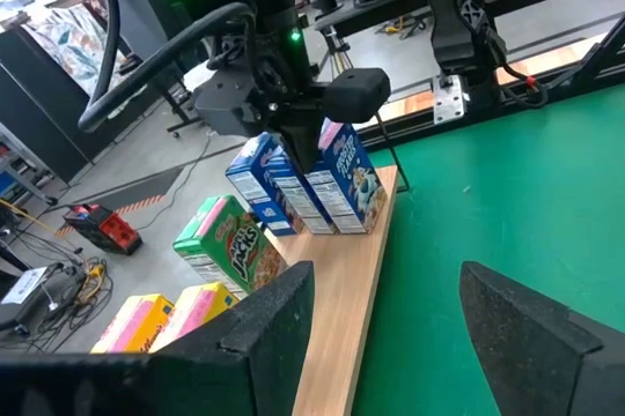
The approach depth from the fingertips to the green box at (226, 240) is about 0.26 m.
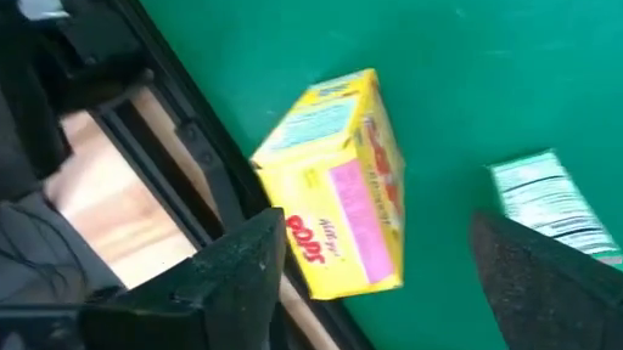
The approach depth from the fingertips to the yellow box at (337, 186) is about 0.05 m.
